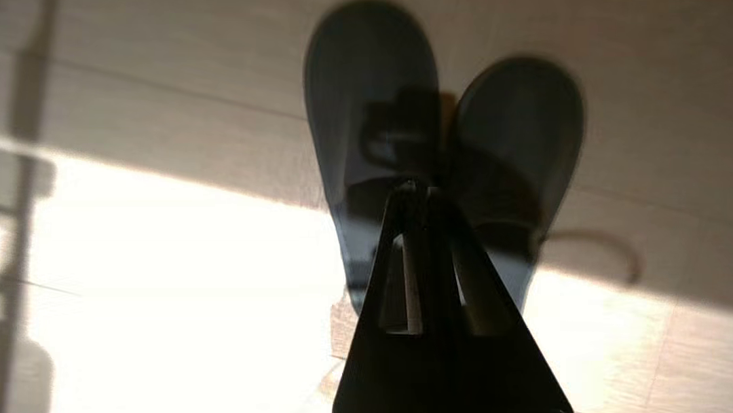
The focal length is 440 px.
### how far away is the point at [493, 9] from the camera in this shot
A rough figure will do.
362mm

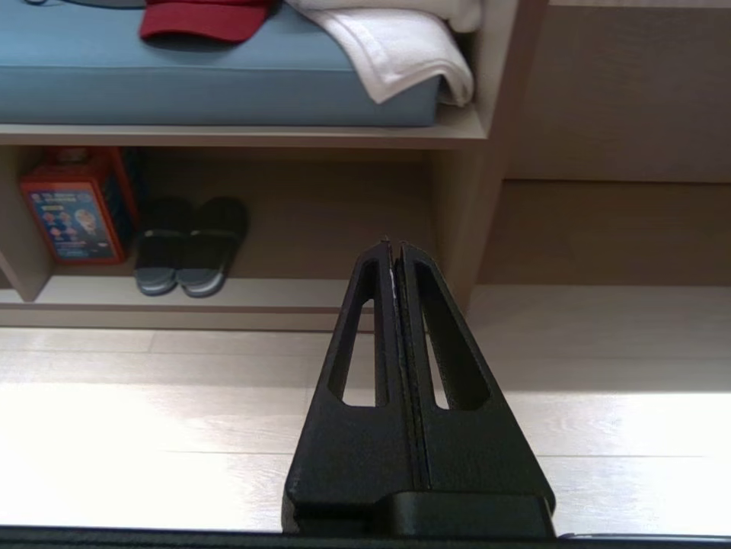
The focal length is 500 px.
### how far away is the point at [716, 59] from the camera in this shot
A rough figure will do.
1140mm

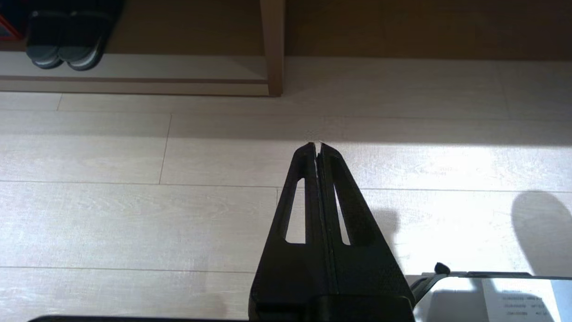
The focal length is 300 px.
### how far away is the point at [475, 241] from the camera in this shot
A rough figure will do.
681mm

